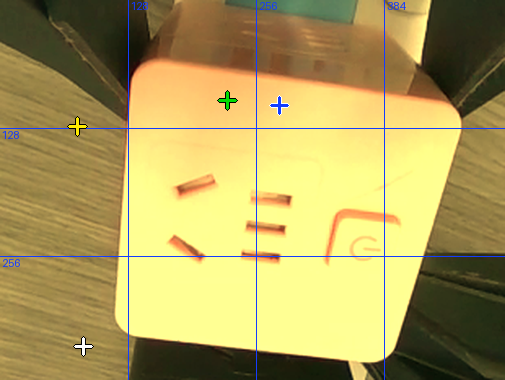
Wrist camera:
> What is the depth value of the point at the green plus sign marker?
10.7 centimeters
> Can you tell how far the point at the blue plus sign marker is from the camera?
10.8 centimeters
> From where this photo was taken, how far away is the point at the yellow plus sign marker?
20.2 centimeters
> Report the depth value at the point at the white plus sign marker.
23.9 centimeters
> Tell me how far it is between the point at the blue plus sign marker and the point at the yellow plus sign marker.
11.1 centimeters
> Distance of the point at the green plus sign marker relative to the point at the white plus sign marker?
16.2 centimeters
